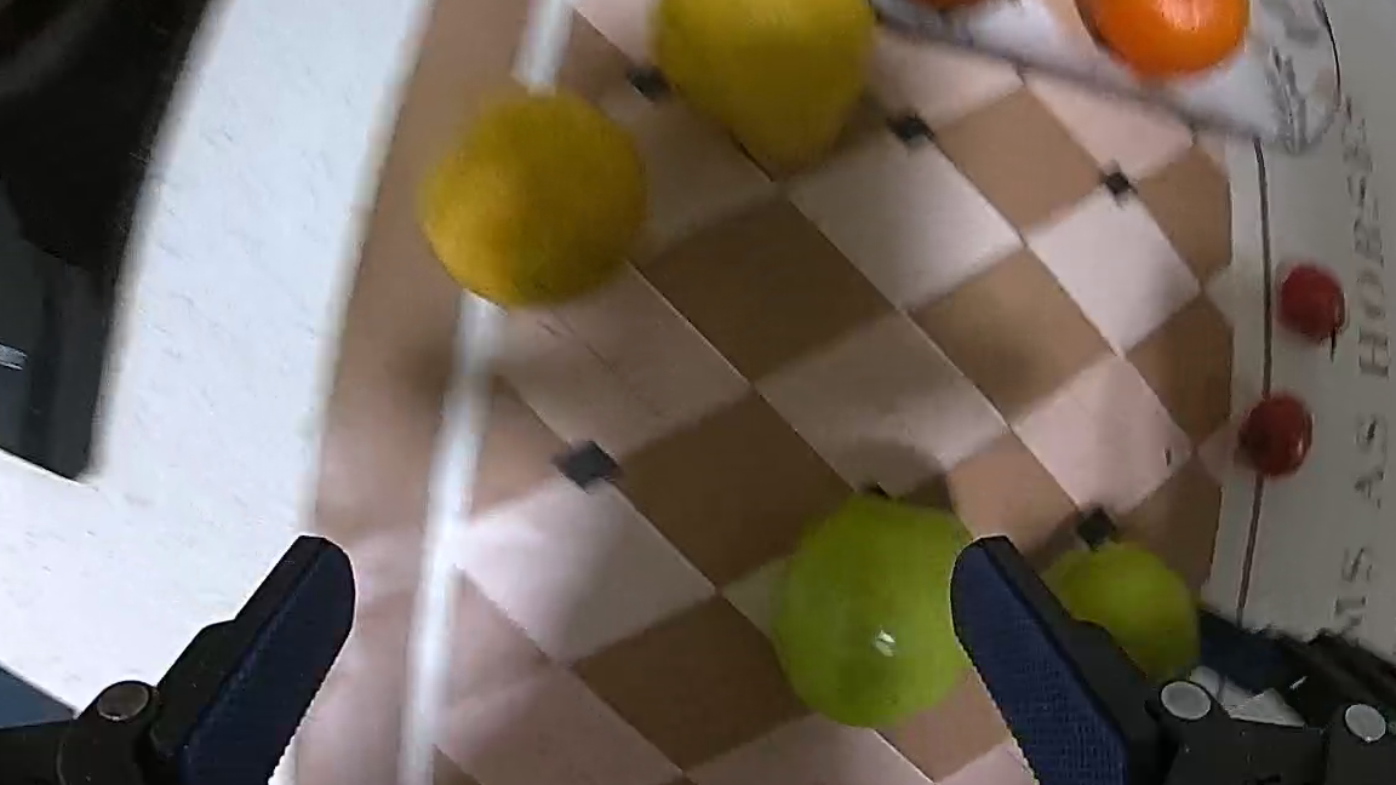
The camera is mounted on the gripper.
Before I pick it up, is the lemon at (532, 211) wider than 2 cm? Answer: Yes
